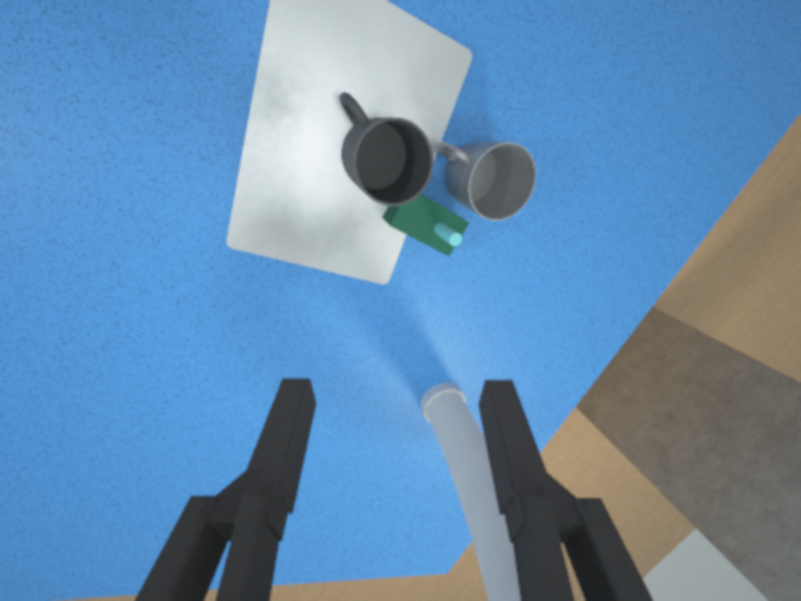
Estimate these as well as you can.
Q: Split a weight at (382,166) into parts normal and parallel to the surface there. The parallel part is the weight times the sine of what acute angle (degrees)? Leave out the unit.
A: 0
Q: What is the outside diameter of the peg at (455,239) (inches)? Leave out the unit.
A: 0.7
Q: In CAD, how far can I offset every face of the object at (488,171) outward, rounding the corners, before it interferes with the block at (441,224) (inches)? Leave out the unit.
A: 0.6
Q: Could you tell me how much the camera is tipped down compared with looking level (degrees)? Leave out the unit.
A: 59
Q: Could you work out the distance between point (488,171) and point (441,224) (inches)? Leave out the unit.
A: 4.7
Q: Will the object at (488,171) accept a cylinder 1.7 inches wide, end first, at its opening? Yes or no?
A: Yes.
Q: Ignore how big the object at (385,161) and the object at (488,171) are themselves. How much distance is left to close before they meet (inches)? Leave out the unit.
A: 1.1
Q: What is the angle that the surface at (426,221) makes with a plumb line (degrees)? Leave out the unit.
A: 89
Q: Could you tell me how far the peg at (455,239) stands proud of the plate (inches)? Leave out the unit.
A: 2.1
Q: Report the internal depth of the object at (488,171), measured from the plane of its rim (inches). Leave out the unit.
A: 3.4
